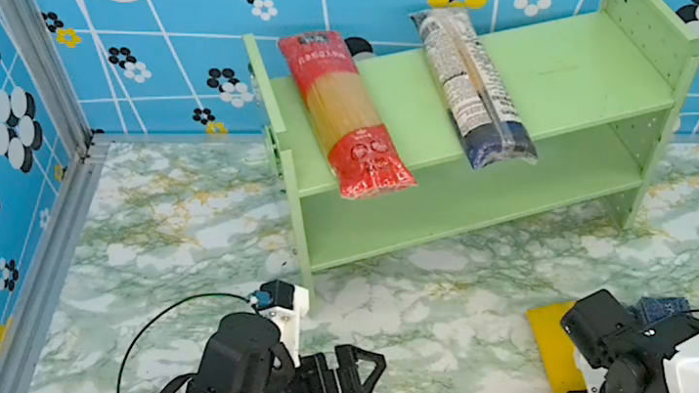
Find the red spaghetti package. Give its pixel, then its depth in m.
(368, 157), 0.768 m
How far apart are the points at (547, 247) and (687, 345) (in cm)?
46.3
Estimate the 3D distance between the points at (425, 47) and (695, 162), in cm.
55.4
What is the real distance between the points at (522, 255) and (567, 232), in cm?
8.4
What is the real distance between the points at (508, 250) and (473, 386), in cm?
23.0
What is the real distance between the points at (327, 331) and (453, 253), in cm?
22.6
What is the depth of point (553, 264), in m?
1.068
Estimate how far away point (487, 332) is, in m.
0.995
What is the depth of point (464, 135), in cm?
82.7
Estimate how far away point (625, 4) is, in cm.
95.5
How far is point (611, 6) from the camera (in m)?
0.990
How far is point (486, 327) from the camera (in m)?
0.998
